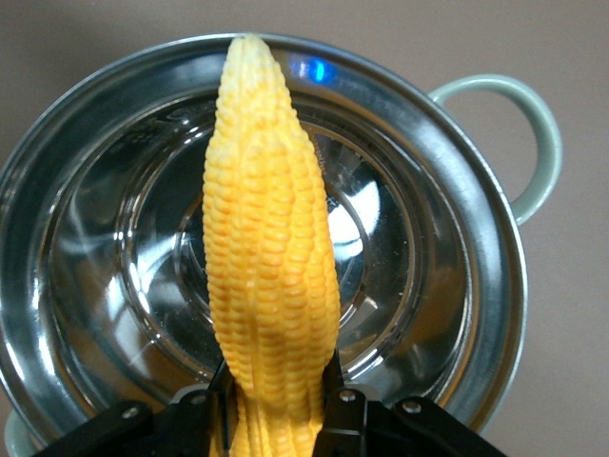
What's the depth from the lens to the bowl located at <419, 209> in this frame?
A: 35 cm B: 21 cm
B
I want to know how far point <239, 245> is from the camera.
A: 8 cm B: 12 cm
B
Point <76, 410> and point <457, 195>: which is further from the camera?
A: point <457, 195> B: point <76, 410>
B
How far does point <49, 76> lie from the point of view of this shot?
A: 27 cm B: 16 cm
A
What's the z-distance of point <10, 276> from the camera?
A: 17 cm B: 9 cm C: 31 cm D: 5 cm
A
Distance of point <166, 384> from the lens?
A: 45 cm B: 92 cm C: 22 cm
C
